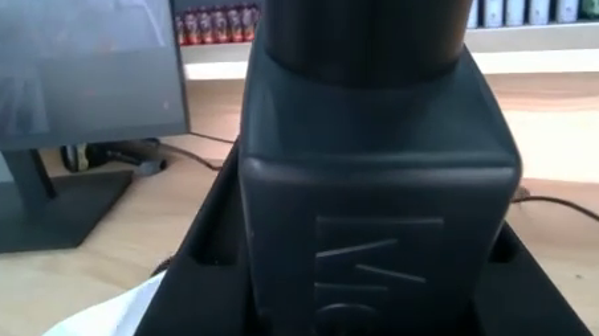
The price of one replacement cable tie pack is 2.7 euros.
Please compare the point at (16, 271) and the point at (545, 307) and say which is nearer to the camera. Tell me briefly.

The point at (545, 307) is closest.

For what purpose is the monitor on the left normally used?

It is normally used to display images and text from a computer.

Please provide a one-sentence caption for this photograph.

A black gripper fills the centre of the view above a wooden surface, with a monitor on the left and stocked shelves behind.

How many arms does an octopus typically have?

Eight arms

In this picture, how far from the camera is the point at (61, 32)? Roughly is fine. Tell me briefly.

I'd estimate 0.49 m.

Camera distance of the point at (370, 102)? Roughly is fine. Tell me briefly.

Roughly 0.06 m from the viewpoint.

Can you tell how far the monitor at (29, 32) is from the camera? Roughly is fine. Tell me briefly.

0.49 m from the camera.

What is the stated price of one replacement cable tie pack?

2.7 euros

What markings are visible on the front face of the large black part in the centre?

Line-like markings resembling lettering

